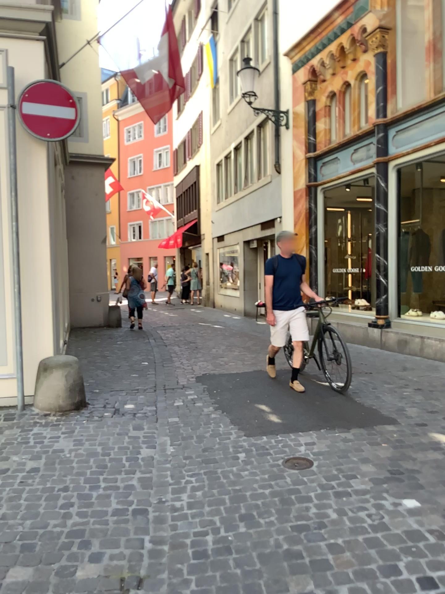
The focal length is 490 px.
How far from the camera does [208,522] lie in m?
2.59

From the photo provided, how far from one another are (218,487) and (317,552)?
85 cm

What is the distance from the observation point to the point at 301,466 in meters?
3.21

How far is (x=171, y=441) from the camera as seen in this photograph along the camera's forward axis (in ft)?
12.3

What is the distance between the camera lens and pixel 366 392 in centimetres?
493

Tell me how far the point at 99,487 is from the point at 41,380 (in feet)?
5.95

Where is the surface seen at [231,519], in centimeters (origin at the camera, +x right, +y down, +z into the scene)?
(4, 119, 261)

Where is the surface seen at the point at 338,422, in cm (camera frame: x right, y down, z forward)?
(95, 105, 405)

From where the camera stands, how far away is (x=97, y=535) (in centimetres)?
247

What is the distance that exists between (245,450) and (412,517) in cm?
129

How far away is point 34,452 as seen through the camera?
349cm

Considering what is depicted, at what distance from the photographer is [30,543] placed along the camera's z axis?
7.88 ft

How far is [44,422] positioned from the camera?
413 cm

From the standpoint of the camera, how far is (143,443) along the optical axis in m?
3.71

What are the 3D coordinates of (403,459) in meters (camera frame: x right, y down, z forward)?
(1.20, 1.09, 3.27)
